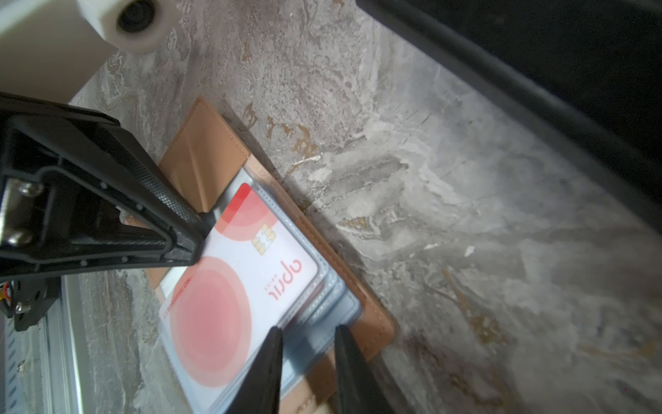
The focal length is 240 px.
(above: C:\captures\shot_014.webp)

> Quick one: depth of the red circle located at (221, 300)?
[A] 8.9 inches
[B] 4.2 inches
[B]
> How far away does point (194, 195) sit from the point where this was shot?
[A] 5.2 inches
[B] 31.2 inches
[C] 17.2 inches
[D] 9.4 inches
[A]
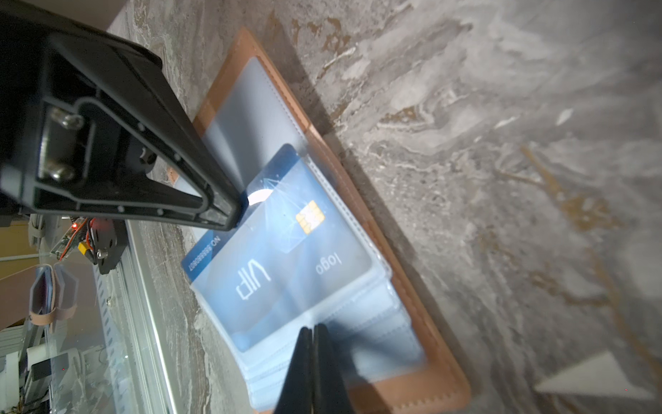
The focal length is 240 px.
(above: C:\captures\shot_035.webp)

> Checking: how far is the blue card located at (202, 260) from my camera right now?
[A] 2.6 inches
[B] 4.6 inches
[B]
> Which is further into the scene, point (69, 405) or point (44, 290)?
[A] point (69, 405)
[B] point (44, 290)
[B]
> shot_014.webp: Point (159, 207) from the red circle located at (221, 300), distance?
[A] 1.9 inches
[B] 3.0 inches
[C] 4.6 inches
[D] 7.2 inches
[A]
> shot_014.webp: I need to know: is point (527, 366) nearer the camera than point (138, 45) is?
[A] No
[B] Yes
[B]
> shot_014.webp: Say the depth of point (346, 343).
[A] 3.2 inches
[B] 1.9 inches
[A]
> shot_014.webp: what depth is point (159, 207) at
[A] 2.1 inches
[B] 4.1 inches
[B]
